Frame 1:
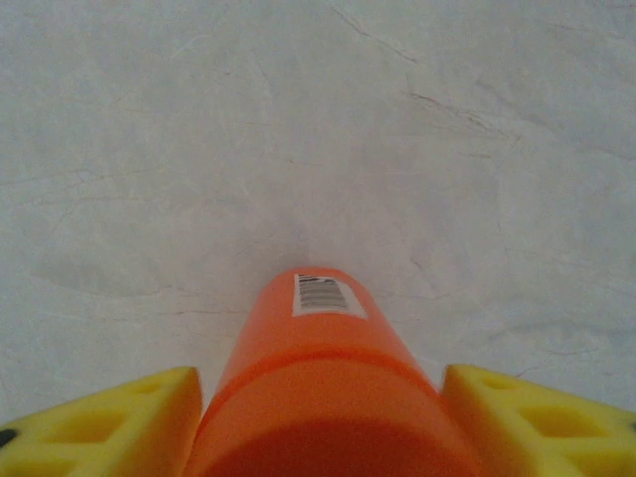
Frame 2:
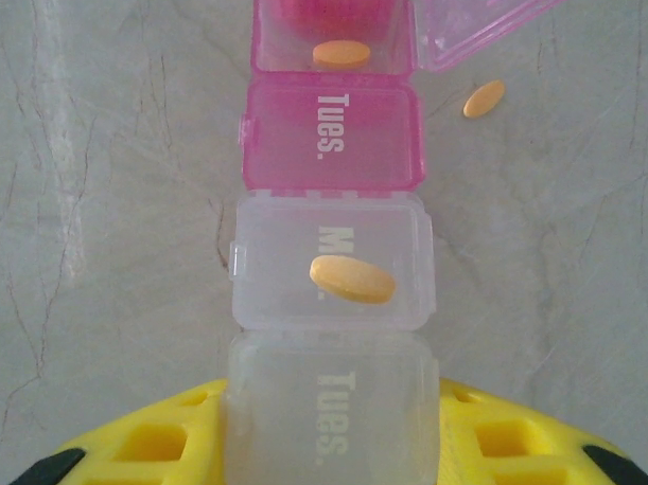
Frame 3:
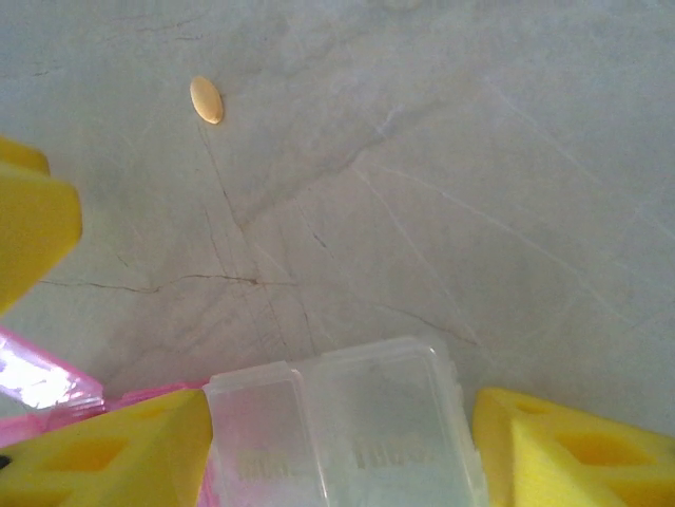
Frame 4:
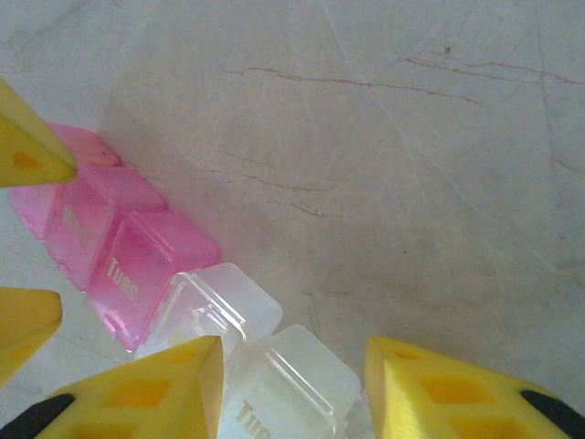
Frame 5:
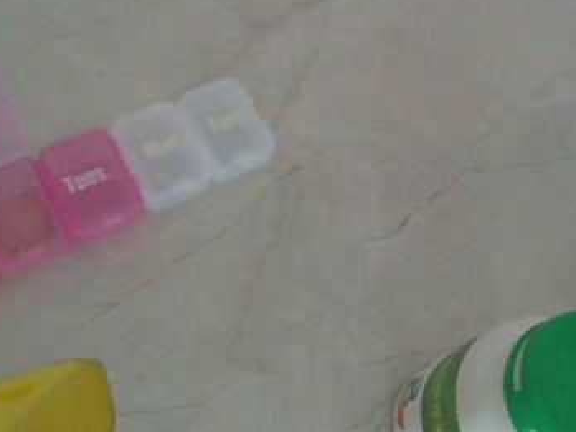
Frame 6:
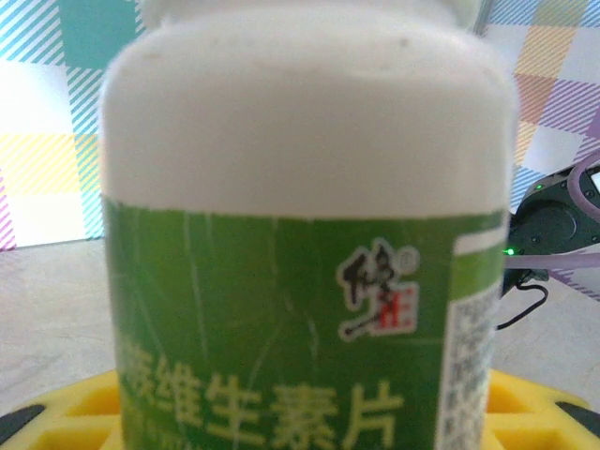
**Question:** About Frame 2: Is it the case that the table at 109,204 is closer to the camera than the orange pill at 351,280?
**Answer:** no

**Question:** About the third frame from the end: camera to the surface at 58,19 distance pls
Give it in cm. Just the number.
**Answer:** 15.3

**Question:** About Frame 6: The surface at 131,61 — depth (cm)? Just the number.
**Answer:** 4.9

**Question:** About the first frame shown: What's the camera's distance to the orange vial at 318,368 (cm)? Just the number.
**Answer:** 7.2

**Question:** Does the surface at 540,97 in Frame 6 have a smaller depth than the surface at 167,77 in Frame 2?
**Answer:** no

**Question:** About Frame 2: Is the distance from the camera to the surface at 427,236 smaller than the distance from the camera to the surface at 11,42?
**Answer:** yes

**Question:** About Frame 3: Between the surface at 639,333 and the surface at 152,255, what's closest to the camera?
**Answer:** surface at 639,333

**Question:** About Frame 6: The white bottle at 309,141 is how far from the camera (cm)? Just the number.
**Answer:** 4.4

